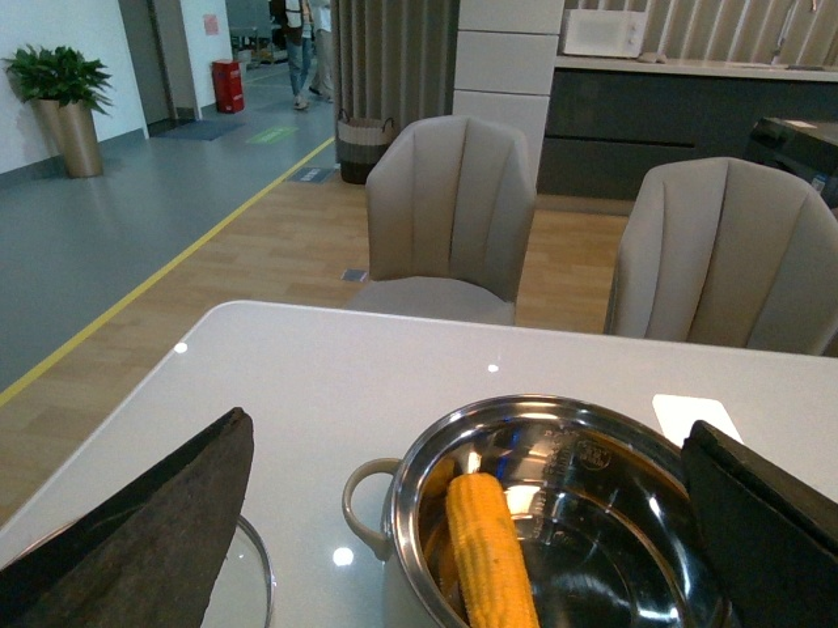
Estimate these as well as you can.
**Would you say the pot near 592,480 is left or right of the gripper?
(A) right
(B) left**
A

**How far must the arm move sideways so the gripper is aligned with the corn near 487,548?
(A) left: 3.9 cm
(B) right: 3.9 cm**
B

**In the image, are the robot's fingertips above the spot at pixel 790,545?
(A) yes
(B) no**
A

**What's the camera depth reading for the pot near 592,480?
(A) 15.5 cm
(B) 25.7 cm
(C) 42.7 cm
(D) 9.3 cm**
C

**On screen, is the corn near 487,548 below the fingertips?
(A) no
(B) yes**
B

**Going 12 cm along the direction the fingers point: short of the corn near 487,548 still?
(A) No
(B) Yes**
B

